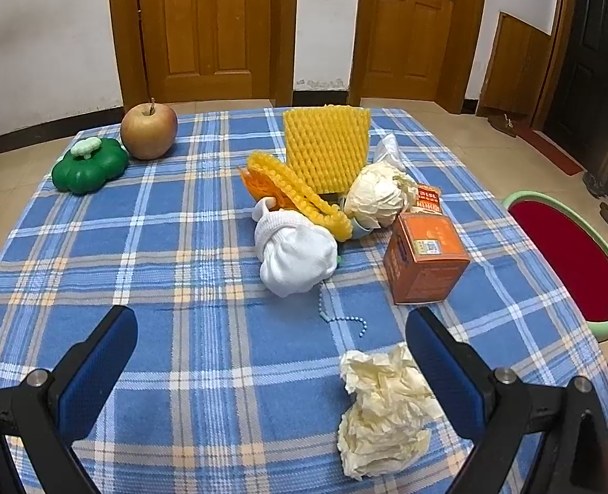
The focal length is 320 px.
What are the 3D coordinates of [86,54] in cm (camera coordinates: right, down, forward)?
(-113.5, -99.7, 116.4)

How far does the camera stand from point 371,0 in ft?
4.58

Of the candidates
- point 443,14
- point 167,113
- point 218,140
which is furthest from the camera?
point 443,14

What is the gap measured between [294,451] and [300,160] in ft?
0.70

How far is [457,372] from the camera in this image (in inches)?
3.01

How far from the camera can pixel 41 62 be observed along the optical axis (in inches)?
42.08

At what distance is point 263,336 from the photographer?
20.0 cm

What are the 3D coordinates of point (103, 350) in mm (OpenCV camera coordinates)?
(-58, 32, 77)

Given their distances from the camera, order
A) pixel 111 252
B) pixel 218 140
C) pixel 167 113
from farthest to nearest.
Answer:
pixel 218 140
pixel 167 113
pixel 111 252

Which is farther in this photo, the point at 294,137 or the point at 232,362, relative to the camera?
the point at 294,137

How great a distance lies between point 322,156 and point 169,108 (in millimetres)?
199

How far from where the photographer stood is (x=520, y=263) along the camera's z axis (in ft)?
0.87

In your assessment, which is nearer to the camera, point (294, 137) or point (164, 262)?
point (164, 262)

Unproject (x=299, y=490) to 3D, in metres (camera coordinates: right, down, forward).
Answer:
(0.001, 0.130, 0.133)

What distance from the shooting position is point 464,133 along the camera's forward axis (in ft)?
6.03

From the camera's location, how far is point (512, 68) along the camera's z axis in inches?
72.68

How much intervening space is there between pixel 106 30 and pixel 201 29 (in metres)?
0.58

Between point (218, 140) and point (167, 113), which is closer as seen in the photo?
point (167, 113)

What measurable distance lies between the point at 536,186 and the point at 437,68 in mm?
1181

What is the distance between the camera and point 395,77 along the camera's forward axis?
6.532 feet

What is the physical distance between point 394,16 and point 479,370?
7.437 ft

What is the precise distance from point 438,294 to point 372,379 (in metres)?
0.10

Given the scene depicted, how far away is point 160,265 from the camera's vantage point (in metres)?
0.23
